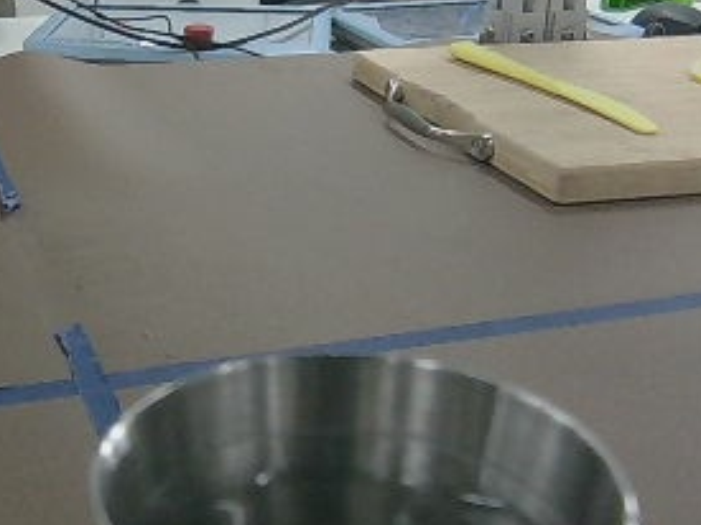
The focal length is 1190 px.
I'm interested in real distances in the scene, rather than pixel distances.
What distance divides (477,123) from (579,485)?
1.421 ft

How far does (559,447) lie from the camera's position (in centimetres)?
17.5

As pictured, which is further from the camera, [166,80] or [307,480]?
[166,80]

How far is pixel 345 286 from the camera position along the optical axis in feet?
1.45

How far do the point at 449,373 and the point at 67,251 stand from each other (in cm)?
29.9

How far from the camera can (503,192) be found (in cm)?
54.8

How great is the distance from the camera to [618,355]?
1.326ft

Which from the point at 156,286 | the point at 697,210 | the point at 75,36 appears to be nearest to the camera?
the point at 156,286

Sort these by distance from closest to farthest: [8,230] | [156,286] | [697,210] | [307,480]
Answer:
[307,480] < [156,286] < [8,230] < [697,210]

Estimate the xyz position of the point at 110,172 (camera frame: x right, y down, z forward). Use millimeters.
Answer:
(-111, -42, 544)

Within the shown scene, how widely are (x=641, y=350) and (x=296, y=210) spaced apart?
167mm

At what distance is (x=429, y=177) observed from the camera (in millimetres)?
566

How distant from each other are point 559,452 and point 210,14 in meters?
1.16

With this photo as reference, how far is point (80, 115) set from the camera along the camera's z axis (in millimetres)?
629

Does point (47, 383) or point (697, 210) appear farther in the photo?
point (697, 210)

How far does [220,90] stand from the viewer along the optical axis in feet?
2.27

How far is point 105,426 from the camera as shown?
338 millimetres

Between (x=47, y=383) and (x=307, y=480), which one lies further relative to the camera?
(x=47, y=383)

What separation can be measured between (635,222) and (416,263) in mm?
113

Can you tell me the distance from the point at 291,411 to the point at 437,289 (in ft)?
0.86

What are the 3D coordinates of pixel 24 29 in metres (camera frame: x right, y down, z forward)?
(-0.370, -0.265, 1.310)

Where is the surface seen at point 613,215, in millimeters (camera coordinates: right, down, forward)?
(113, -21, 530)

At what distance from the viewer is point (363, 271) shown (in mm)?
454
